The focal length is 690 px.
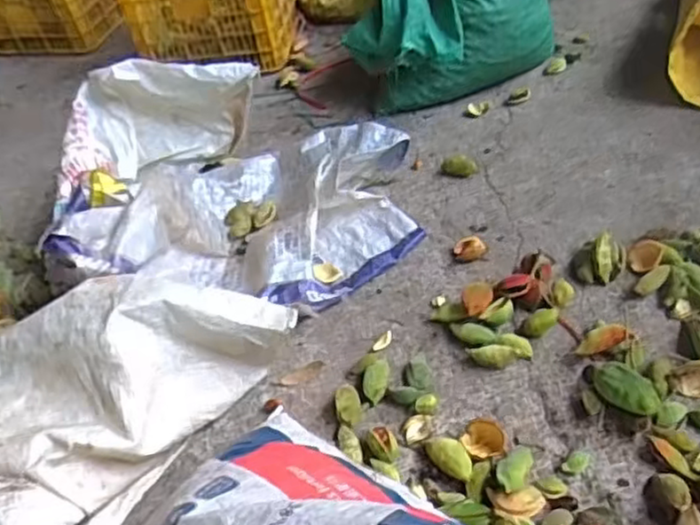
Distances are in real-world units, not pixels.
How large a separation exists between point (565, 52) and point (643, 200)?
64.7 cm

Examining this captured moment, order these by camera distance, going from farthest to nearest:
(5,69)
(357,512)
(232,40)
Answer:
(5,69) → (232,40) → (357,512)

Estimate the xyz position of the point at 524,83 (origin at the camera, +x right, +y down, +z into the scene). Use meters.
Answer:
(0.441, -0.447, 1.747)

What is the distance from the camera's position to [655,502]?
867 millimetres

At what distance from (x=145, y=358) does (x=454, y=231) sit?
2.140 ft

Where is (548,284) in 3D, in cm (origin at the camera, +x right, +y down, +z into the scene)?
(33.7, 3.7, 114.9)

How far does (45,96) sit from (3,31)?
494 mm

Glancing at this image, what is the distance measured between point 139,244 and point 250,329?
0.273m

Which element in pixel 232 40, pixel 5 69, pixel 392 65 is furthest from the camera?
pixel 5 69

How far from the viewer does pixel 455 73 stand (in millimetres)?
1681

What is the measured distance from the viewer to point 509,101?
67.09 inches

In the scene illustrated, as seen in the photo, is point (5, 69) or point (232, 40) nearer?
point (232, 40)

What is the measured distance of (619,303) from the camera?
1.144m

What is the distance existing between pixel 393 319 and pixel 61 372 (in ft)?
1.763

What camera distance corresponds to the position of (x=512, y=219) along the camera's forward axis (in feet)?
4.506

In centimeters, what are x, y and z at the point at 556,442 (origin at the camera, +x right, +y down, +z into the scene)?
(30.1, 26.1, 96.9)

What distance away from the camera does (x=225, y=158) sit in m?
1.682

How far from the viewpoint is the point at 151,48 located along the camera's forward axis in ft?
6.742

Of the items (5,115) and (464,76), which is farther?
(5,115)

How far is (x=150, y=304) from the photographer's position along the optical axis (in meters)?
1.043

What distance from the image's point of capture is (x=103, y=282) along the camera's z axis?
108.6 centimetres

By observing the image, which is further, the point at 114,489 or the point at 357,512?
the point at 114,489

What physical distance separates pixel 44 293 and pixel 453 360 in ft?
2.649
